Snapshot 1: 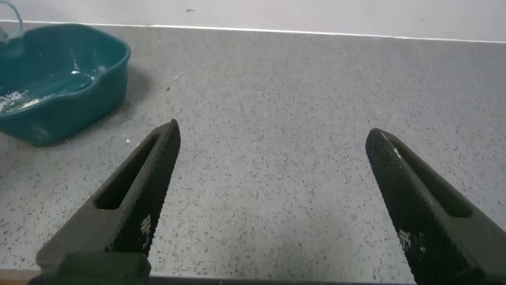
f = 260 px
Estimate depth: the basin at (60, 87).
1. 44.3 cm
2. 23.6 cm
1.
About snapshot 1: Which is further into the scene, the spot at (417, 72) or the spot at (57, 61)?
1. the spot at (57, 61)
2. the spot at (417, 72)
2.
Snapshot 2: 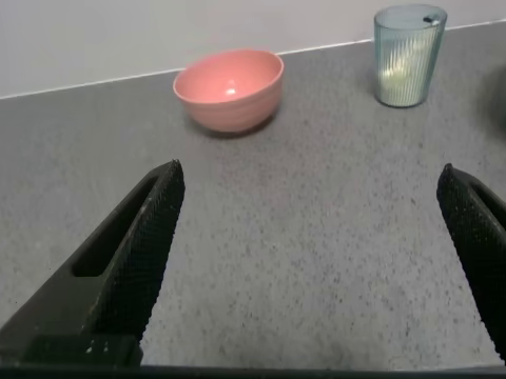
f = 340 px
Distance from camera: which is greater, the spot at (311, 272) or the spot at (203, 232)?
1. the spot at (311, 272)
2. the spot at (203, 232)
2.
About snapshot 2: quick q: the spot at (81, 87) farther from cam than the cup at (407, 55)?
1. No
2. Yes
2.
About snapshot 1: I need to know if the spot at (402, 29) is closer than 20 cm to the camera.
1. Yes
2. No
2.
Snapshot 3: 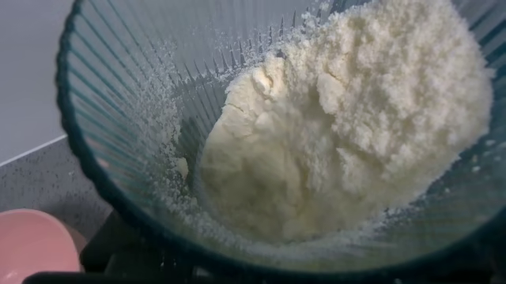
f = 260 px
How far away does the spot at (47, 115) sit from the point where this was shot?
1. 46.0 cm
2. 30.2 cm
2.
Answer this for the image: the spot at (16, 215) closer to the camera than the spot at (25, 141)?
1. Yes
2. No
1.
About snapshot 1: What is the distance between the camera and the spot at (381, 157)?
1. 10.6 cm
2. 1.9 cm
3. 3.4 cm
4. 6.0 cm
1.
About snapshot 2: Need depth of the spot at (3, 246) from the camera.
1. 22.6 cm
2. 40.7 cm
2.
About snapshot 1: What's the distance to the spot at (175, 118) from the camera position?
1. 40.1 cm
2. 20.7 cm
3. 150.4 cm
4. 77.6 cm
1.
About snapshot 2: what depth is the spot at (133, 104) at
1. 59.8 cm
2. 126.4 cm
1.
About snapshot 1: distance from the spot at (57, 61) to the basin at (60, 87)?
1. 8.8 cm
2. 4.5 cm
2.
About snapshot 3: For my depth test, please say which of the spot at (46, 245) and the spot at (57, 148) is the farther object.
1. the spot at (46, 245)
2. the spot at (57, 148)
2.
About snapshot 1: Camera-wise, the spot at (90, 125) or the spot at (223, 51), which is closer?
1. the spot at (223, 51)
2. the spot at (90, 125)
2.
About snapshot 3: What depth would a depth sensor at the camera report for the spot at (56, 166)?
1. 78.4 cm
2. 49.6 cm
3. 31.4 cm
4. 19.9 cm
3.
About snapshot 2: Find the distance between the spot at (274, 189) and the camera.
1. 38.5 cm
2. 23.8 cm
1.
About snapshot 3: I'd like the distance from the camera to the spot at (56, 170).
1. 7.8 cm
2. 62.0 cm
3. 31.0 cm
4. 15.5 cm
3.
